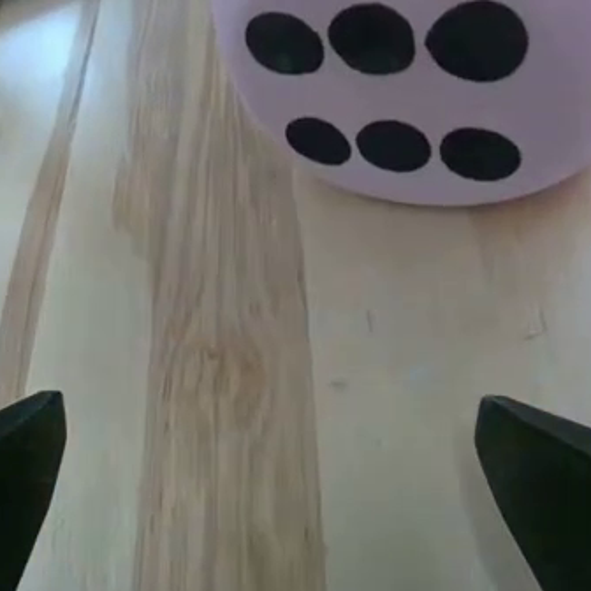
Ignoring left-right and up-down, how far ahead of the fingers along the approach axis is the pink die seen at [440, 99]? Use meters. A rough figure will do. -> 0.03
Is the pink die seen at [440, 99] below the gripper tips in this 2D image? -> no
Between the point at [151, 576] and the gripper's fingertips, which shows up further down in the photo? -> the point at [151, 576]
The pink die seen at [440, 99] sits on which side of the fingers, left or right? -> right
